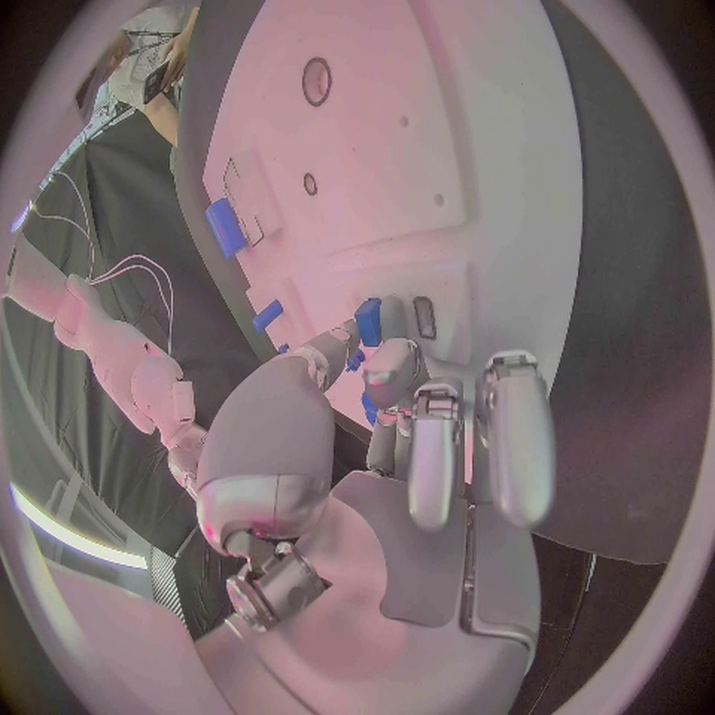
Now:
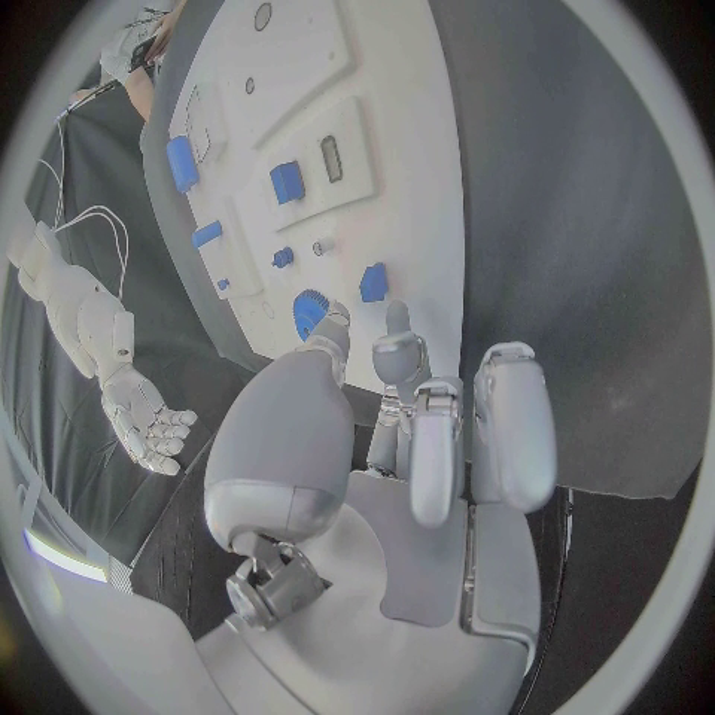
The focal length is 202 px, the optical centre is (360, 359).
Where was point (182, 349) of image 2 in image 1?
[228, 361]
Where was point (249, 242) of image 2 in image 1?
[313, 325]
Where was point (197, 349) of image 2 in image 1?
[243, 360]
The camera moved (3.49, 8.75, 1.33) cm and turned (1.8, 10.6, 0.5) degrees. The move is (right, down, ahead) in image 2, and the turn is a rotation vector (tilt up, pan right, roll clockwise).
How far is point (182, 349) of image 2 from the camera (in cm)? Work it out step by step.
Same point in image 1: (228, 361)
Lens distortion: too large to triangulate
Depth by eye ≈ 80.3 cm
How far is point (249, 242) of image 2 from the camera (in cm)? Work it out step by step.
Same point in image 1: (313, 325)
Lens distortion: too large to triangulate
Depth by eye ≈ 20.4 cm
